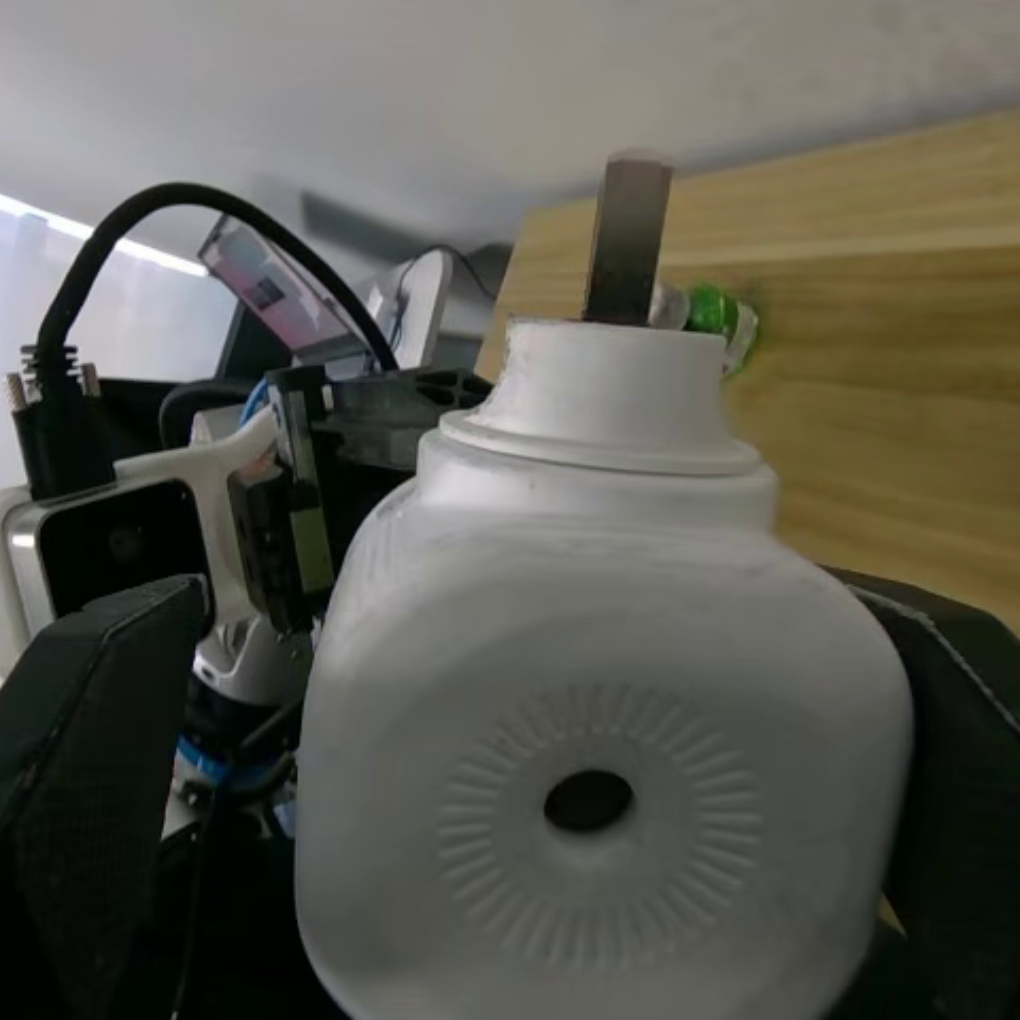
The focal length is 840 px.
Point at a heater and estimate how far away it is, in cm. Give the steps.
Location: (593, 789)
Edges: (313, 670), (904, 670)
Size in pixels = 904 - 313 = 591 px
Real size: about 5.4 cm
Distance from the camera = focal length * real size / size in pixels = 840 * 5.4 / 591 = 7.7 cm
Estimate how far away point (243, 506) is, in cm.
18.8
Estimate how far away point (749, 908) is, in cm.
7.9
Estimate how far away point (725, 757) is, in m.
0.07
